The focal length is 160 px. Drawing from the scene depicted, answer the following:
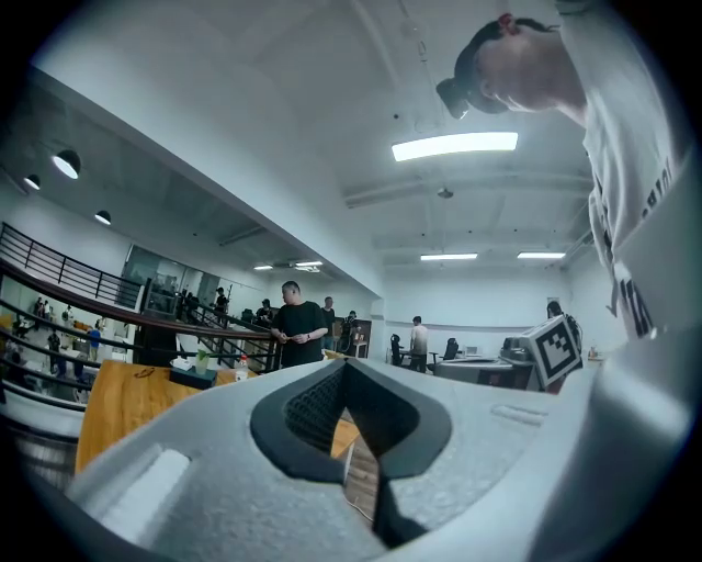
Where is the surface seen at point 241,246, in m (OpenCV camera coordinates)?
(-4.064, -1.271, 5.605)

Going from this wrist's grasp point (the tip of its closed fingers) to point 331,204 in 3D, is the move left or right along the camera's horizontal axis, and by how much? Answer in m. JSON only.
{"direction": "left", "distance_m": 0.292}

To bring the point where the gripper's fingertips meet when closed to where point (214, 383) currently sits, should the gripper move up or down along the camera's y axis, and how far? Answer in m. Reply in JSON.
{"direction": "down", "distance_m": 0.555}

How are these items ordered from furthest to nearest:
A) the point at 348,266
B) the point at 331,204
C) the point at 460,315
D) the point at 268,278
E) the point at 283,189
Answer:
the point at 268,278
the point at 460,315
the point at 348,266
the point at 331,204
the point at 283,189

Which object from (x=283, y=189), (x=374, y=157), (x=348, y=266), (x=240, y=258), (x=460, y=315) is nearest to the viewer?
(x=283, y=189)

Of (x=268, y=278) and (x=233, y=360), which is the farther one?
(x=268, y=278)

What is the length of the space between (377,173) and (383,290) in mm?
3463

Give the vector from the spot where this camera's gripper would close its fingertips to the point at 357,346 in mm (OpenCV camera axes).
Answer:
(234, 1851, 4406)

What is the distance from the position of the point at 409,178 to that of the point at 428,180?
322 millimetres

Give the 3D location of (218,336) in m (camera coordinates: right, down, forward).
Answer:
(-1.136, 0.498, 1.189)

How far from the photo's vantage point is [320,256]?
246.7 centimetres

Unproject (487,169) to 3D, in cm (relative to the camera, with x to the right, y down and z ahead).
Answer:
(216.6, -172.0, 183.0)

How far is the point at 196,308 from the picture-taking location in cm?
381.3

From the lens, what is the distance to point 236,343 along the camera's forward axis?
242.4cm

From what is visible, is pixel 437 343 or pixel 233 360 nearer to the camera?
pixel 233 360

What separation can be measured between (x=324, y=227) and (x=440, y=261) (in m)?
3.619

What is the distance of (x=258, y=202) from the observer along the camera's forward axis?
1.474m

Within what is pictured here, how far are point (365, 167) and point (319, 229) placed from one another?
51.96 inches

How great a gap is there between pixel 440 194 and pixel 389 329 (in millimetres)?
4092

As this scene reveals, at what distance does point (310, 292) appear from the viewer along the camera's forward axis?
20.503 ft

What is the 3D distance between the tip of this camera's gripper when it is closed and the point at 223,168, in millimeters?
1833

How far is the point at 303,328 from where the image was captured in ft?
5.316

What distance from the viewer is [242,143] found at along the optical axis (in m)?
1.212

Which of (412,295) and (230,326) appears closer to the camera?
(230,326)

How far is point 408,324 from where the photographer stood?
4.744 meters

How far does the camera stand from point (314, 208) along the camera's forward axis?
7.446 ft

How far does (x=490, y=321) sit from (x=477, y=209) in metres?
3.230
